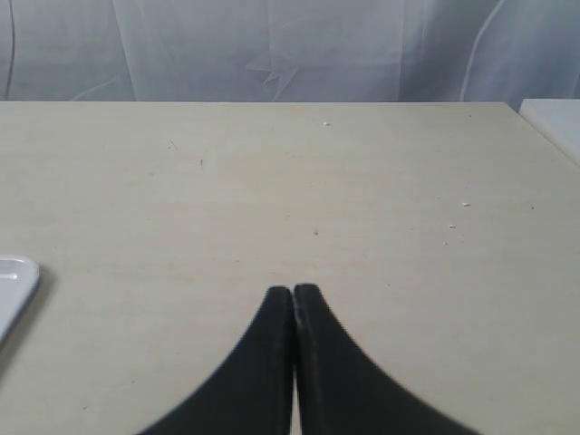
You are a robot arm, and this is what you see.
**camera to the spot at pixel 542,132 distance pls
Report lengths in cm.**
Approximately 63.3 centimeters.

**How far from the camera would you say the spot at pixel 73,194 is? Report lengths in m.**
Approximately 0.468 meters.

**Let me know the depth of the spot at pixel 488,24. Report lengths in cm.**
Approximately 74.9 centimeters.

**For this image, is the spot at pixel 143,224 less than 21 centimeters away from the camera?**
No.

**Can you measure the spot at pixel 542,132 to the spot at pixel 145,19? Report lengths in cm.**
Approximately 63.3 centimeters.

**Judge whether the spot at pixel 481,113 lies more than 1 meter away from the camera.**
No.

